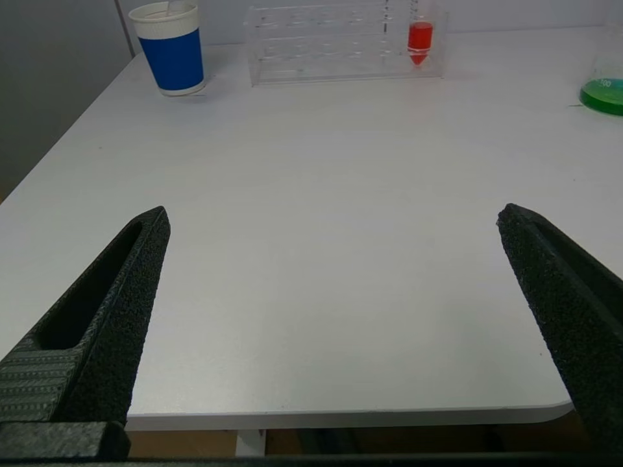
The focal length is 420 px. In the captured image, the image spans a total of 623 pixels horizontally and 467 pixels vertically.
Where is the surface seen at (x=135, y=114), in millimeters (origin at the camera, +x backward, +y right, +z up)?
(-489, -208, 141)

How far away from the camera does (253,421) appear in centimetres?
22.0

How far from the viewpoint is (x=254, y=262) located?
299 millimetres

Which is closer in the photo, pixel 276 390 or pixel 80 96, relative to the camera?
pixel 276 390

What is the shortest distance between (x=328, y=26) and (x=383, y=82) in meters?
0.168

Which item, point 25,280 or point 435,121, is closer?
point 25,280

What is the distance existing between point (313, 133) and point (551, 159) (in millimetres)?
224

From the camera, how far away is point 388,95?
489 mm

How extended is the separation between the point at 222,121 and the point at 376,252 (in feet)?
0.848

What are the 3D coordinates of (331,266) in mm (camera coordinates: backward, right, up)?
(-293, 14, -23)

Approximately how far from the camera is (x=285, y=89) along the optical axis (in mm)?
515

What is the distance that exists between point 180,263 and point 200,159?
141 mm

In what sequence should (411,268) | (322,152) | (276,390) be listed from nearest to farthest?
(276,390) < (411,268) < (322,152)

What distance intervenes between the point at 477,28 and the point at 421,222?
19.43 inches

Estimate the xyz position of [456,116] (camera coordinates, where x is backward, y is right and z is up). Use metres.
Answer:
(-0.443, 0.153, 0.124)

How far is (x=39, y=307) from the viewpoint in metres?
0.279

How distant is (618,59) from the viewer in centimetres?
41.7

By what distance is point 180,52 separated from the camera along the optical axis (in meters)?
0.482

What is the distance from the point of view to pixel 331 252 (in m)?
0.303

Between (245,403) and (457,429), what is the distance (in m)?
0.115

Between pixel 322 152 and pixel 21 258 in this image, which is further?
pixel 322 152

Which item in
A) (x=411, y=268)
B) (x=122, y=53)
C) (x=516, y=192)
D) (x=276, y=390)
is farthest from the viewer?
(x=122, y=53)

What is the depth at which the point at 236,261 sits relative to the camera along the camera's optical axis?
30.1cm
